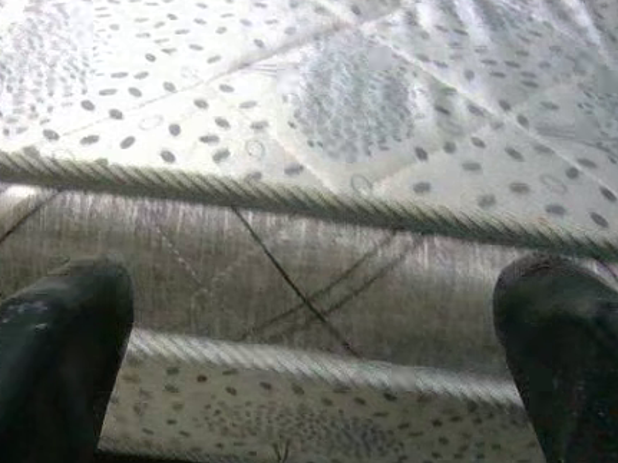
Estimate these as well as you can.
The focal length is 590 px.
By my estimate, the surface at (329, 145) is 260 mm from the camera.
The surface at (296, 101) sits 279 mm from the camera.
In this image, the depth of the surface at (436, 63) is roughly 312 mm.
The difference in camera distance, the surface at (532, 197) minus the surface at (103, 288), is 164 mm.
Looking through the camera, the surface at (290, 267) is about 233 mm away.
By my estimate, the surface at (605, 373) is 70 mm from the camera.
The direct distance between the surface at (290, 267) and the surface at (532, 197) works out to 107 mm.
